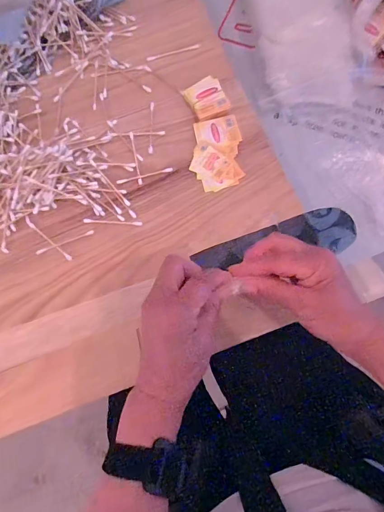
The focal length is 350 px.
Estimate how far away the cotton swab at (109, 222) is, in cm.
42.3
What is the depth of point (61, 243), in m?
0.418
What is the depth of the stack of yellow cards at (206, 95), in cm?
44.2
